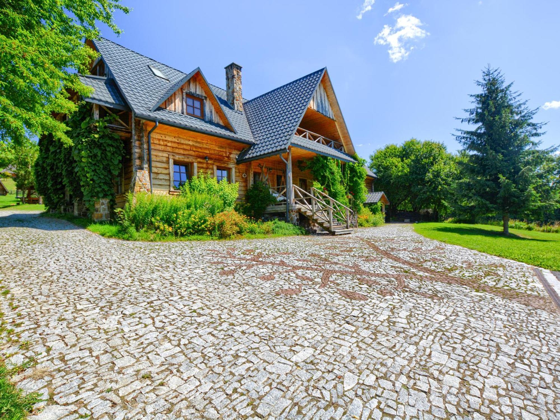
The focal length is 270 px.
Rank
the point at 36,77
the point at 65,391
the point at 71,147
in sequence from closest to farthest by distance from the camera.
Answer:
1. the point at 65,391
2. the point at 36,77
3. the point at 71,147

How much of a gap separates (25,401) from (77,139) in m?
11.6

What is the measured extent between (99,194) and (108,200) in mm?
679

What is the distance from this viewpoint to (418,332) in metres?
3.19

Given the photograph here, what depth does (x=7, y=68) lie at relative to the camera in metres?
6.76

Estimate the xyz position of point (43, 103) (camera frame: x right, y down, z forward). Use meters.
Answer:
(-7.10, -3.19, 8.10)

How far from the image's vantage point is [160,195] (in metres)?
10.4

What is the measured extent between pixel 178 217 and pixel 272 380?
834 centimetres

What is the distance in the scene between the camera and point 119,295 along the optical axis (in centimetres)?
395

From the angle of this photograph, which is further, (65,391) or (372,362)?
(372,362)

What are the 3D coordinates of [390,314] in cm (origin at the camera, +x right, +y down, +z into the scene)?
(150, 142, 366)

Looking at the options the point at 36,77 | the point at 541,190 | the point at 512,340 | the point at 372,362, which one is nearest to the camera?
the point at 372,362

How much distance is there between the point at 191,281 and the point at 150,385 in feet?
8.48

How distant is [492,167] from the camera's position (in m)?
17.8

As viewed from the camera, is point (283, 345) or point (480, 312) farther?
point (480, 312)

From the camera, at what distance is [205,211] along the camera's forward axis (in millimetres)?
10438

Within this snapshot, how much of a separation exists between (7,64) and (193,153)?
22.0 feet

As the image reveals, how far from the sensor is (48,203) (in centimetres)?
1594

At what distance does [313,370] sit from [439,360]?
1275 mm

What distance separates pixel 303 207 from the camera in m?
13.4

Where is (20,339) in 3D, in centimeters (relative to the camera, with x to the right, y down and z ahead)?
(-263, 132, 274)

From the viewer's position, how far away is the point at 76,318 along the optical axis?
3.22 m

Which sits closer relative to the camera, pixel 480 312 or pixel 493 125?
pixel 480 312
